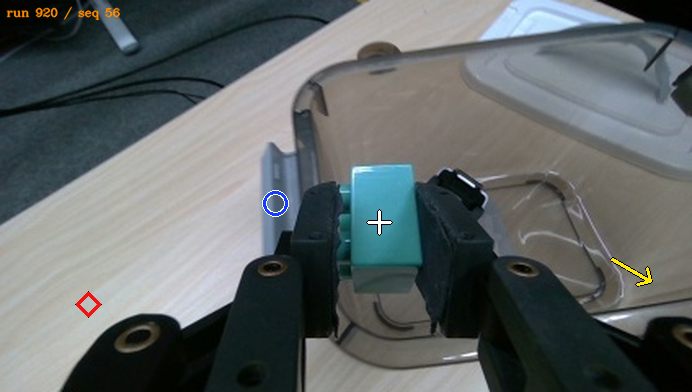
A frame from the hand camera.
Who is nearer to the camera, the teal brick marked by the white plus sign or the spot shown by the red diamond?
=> The teal brick marked by the white plus sign sits closer.
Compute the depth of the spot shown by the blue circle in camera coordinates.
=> It's 18.6 cm away.
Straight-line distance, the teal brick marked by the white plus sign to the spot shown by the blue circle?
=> Best guess: 9.8 cm.
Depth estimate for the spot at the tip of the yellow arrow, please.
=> Close to 26.1 cm.
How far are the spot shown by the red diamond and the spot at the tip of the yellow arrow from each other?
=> Roughly 42.8 cm.
